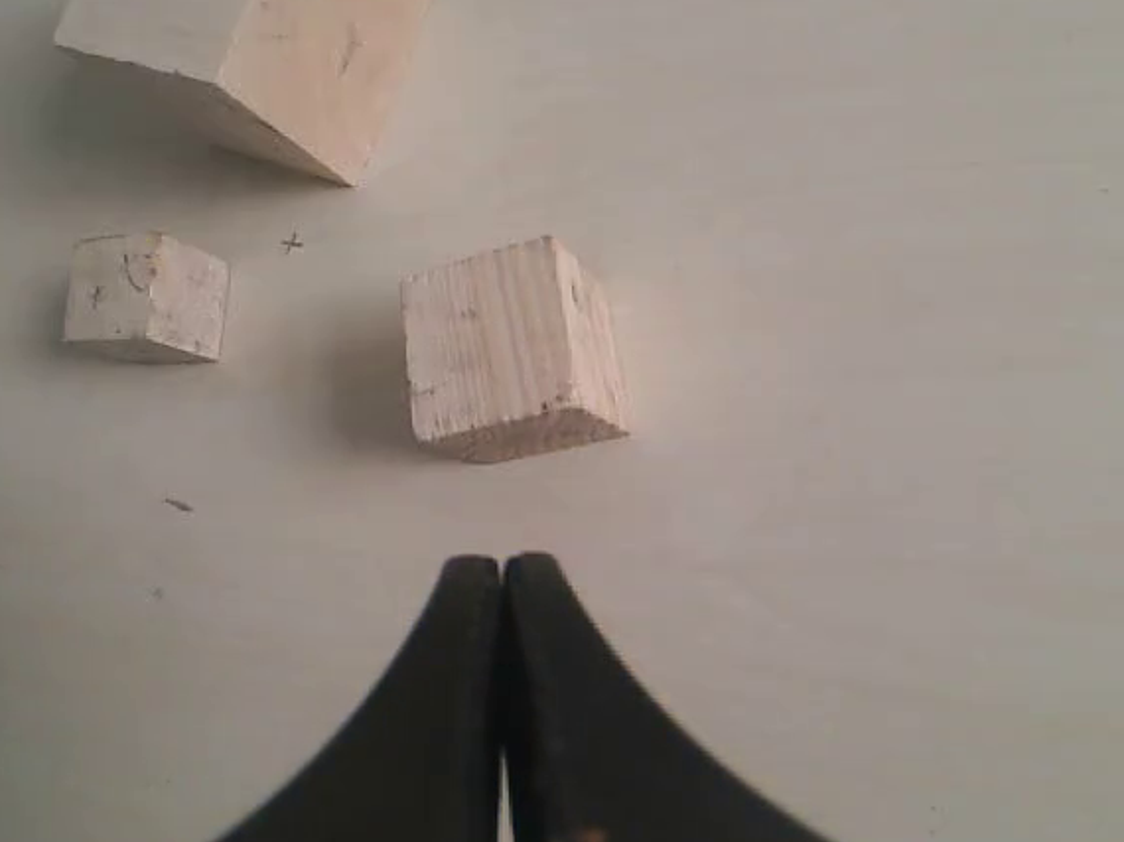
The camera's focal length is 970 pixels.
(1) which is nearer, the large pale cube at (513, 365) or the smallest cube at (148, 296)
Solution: The large pale cube
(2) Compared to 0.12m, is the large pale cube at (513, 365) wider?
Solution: No
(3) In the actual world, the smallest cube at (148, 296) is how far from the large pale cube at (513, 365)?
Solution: Approx. 150mm
